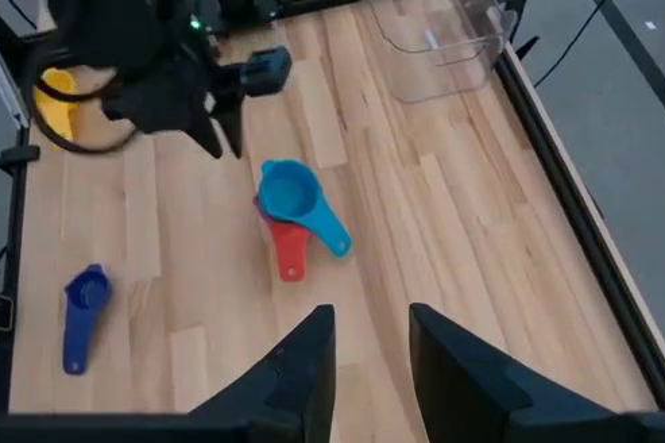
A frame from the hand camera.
* **tool tip to the light blue cup at pixel (292, 197):** 42.7 centimetres.
* **gap fingertips the red measuring cup at pixel (289, 234):** 40.9 centimetres.
